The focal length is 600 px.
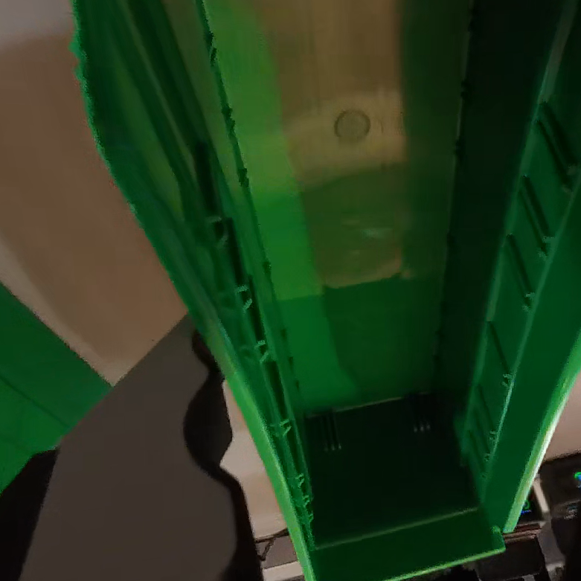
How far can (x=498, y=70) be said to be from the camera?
6.79 inches

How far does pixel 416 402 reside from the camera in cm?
34.6

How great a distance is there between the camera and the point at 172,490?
83 mm

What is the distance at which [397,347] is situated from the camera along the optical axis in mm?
307

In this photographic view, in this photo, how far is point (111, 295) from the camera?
1.084ft

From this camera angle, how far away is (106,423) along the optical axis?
0.099 metres
